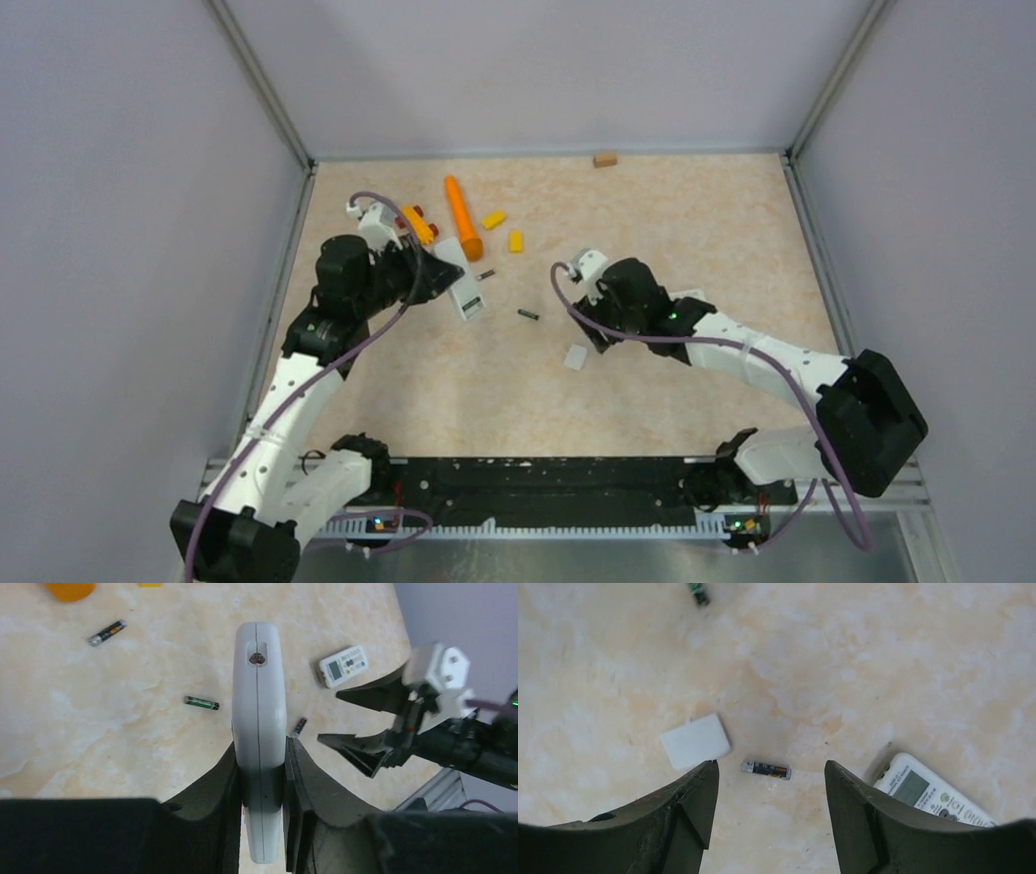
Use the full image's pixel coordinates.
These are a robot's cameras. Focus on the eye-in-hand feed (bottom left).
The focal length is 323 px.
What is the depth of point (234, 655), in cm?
11.1
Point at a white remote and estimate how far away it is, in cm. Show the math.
Pixel: (259, 693)
Opposite edges: (234, 742), (284, 742)
Size in pixels = 284 - 234 = 50 px
Actual size: about 1.6 cm
Depth = focal length * actual size / size in pixels = 323 * 1.6 / 50 = 10.3 cm
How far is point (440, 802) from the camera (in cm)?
72.8
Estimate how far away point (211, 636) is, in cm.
42.4
